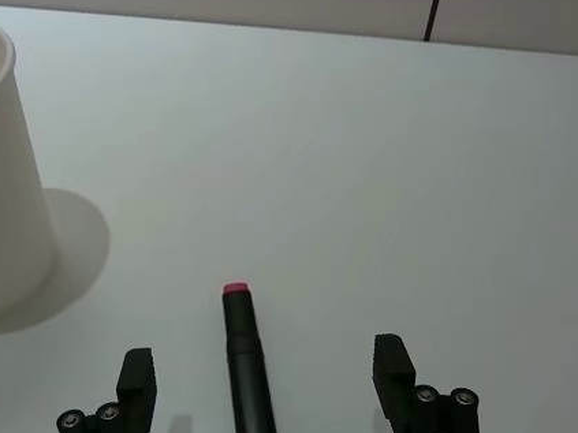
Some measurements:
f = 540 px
Question: From this vantage point, how far off is the pen? [cm] Use a full sentence. It may not be in the frame, in which case answer "skip".
Answer: The camera sees the pen at a depth of 25.6 centimetres.

Question: Tell me the distance between the surface at (215, 250) and the surface at (549, 164). [cm] Use a full sentence.
Answer: The surface at (215, 250) and the surface at (549, 164) sit about 23.7 centimetres from each other.

Question: How far back from the lens is the surface at (254, 420)? [cm] Use a full sentence.
Answer: The camera is separated from the surface at (254, 420) by 24.1 centimetres.

